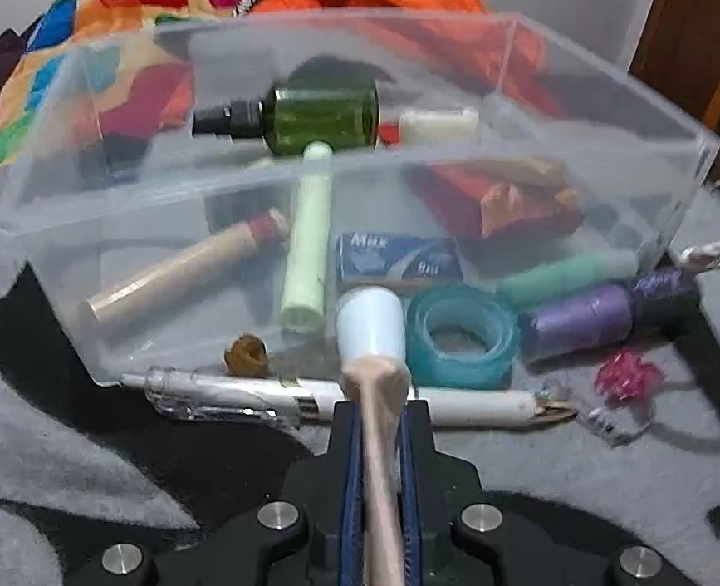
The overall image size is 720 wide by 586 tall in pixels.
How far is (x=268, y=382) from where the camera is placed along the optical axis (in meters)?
0.15

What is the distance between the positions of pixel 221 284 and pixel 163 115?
0.15m

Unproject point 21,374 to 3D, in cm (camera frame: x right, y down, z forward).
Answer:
(-12.1, 2.9, 15.1)

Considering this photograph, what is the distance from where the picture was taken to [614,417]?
160 millimetres

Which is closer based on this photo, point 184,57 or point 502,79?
point 184,57

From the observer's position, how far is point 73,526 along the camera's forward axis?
0.384 feet

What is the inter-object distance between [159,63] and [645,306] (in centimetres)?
25.0

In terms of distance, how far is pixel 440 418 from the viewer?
15.2 cm

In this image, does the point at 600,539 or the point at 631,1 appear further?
the point at 631,1

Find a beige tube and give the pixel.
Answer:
(391,516)

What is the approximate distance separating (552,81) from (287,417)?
0.761ft

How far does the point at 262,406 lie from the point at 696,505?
0.15 metres

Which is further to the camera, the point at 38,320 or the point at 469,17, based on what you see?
the point at 469,17

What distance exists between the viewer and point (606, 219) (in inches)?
7.20

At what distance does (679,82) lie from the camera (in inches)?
71.21

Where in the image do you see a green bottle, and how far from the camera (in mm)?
[321,125], 244 mm

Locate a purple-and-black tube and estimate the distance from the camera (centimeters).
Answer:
(601,312), 17.1 centimeters

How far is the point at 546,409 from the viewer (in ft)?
0.50

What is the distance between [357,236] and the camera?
14.7 centimetres

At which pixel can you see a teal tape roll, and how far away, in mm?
[458,336], 183 mm

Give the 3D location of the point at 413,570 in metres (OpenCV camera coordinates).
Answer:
(0.008, 0.043, 0.071)

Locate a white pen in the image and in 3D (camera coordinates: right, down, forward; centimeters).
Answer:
(303, 403), at (-1.7, 3.3, 15.0)

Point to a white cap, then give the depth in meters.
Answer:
(373,323), 0.140 meters
